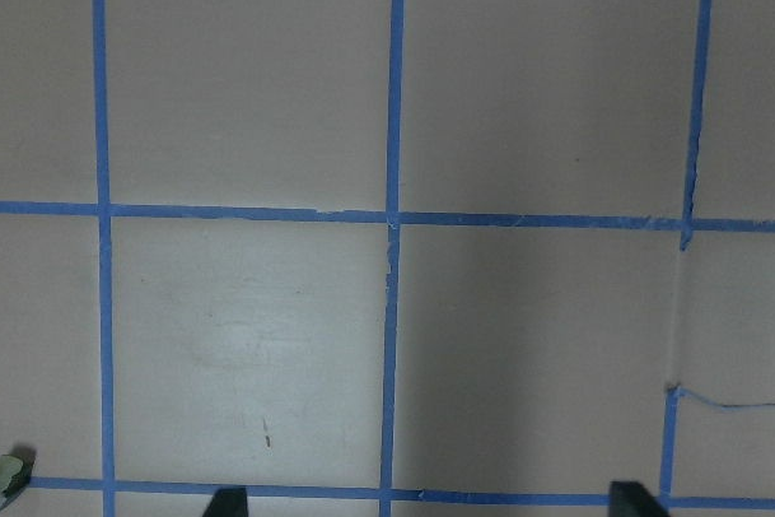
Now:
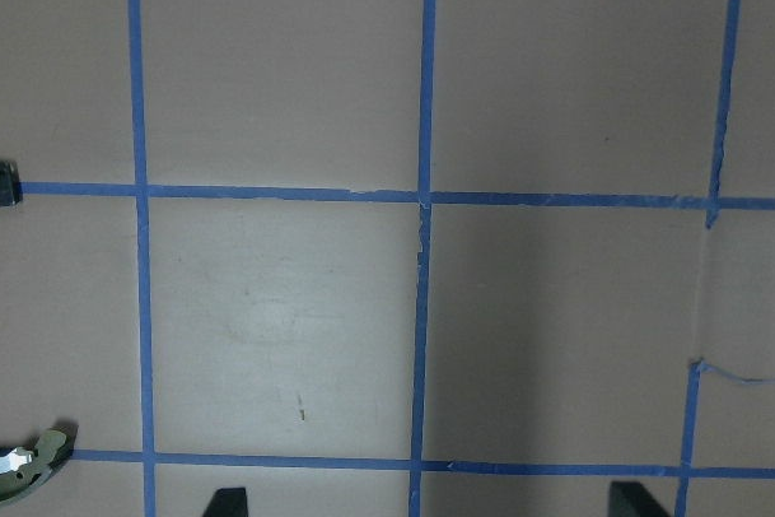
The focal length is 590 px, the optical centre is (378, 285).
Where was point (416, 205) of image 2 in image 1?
[385, 226]
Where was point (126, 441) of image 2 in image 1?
[85, 468]
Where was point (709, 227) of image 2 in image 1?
[683, 249]
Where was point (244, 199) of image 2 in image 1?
[209, 219]
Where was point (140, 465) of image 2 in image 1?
[100, 493]
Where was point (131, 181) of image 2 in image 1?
[93, 200]
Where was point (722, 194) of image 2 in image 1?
[696, 215]
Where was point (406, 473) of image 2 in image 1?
[375, 502]
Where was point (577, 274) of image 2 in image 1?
[549, 296]
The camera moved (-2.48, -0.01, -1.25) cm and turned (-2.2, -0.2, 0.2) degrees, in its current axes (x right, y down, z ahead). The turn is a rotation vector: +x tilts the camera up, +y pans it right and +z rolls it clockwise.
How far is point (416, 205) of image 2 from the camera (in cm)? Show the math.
In image 1: (385, 226)
Lens distortion: small
Corrected for the turn = (385, 226) rotated by (2.2, 0.2, -0.2) degrees = (387, 203)
Shift in x = 387 - 416 = -29 px
Pixels from centre = 387 - 378 = 9 px
Depth = (focal length × move right - pixels from centre × move ahead) / shift = (590 × (-2.48) - 9 × (-1.25)) / (-29) = (-1463.2 - (-11.25)) / (-29) = -1451.95 / (-29) = 50.1 cm
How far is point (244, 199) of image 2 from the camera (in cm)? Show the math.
In image 1: (209, 219)
Lens distortion: small
Corrected for the turn = (209, 219) rotated by (2.2, 0.2, -0.2) degrees = (210, 197)
Shift in x = 210 - 244 = -34 px
Pixels from centre = 210 - 378 = -168 px
Depth = (focal length × move right - pixels from centre × move ahead) / shift = (590 × (-2.48) - (-168) × (-1.25)) / (-34) = (-1463.2 - 210) / (-34) = -1673.2 / (-34) = 49.2 cm
